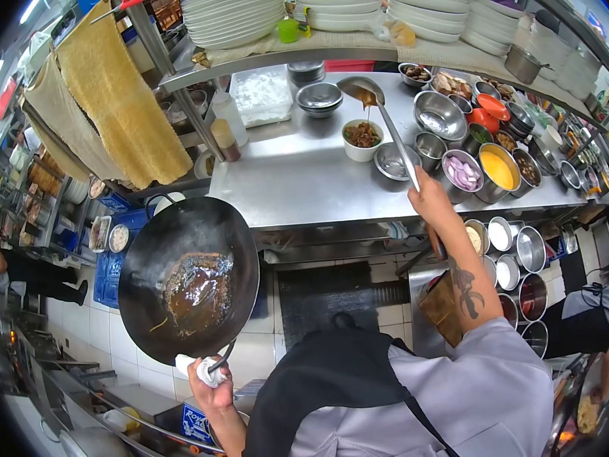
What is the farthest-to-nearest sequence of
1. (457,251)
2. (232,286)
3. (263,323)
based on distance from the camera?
1. (263,323)
2. (232,286)
3. (457,251)

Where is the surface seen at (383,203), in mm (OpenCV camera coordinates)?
(253, -80, 722)

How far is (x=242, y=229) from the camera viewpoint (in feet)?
1.811

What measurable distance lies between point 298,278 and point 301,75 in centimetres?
114.5

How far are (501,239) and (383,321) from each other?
90.2cm

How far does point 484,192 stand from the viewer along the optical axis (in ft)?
2.149

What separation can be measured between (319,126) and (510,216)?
3.743 ft

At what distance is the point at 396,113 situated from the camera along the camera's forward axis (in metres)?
0.851

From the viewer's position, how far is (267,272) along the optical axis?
1455 millimetres

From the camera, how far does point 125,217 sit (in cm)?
115.0

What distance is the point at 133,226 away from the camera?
42.49 inches

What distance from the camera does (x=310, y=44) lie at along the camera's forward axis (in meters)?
0.412

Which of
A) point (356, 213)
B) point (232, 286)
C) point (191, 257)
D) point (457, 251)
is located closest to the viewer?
point (457, 251)

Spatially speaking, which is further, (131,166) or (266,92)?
(266,92)

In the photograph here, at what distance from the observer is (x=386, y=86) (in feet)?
2.998

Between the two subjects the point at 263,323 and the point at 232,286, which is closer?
the point at 232,286

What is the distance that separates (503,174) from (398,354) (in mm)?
707

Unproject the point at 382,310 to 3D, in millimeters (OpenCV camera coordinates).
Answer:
(469, 500, 1318)

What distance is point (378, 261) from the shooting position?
1425mm

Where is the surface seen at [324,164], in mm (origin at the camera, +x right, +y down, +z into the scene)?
(69, -223, 801)

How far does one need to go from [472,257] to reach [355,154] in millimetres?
500

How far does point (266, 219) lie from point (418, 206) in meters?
0.456
